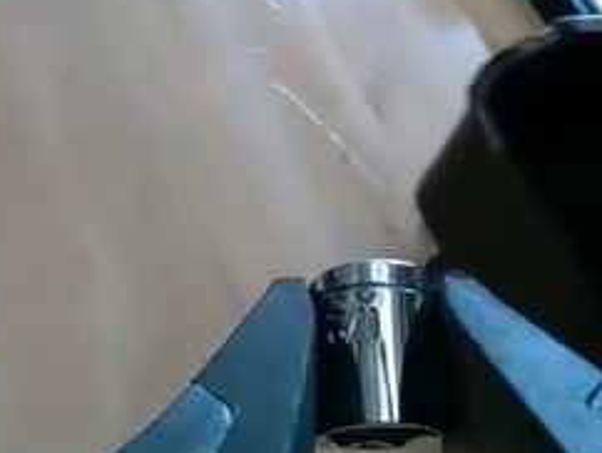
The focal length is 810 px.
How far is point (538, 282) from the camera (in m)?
0.18
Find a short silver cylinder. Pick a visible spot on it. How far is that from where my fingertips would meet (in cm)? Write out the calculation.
Where the fingertips would meet: pixel (380, 315), depth ≈ 10.9 cm
Short silver cylinder: pixel (371, 294), depth ≈ 9.8 cm
Forward = object depth − fingertip depth = 9.8 − 10.9 = -1.1 cm
Right of the fingertips ≈ -0.2 cm
Down from the fingertips ≈ -0.4 cm
Distance = √(forward² + right² + down²) = √((-1.1)² + (-0.2)² + (-0.4)²) = 1.2 cm
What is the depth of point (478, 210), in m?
0.20
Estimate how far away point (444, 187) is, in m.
0.21
